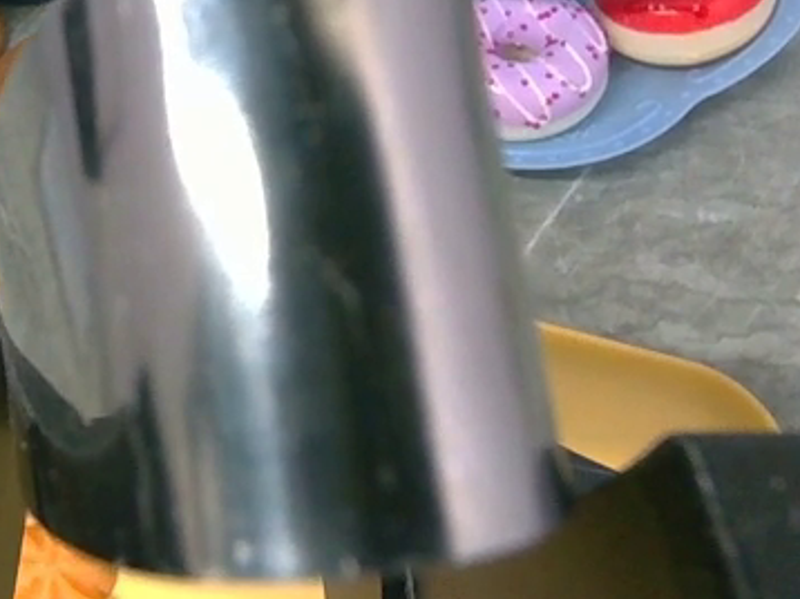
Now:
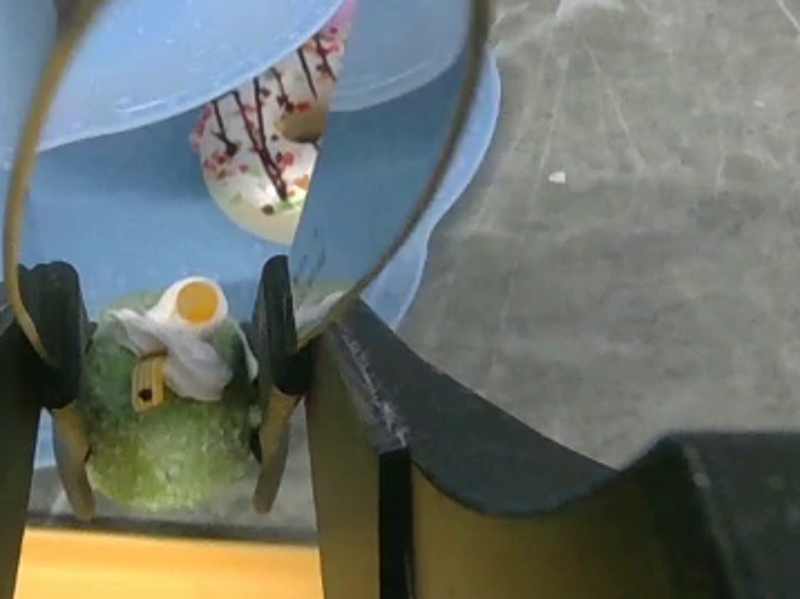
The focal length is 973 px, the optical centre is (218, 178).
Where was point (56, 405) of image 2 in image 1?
moved
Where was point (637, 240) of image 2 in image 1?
out of view
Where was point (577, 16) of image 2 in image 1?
out of view
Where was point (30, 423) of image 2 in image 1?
on the gripper
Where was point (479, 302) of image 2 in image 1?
out of view
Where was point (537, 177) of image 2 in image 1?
out of view
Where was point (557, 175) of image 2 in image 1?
out of view
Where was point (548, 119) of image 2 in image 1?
out of view
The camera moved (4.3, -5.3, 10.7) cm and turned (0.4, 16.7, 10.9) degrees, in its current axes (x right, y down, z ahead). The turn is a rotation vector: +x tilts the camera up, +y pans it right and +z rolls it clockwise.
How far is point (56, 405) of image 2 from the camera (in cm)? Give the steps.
Same point in image 1: it moved, so can't triangulate
Depth by eye ≈ 13.8 cm
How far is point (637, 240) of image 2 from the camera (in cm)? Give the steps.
Same point in image 1: out of view, so can't triangulate
Depth by eye ≈ 30.1 cm
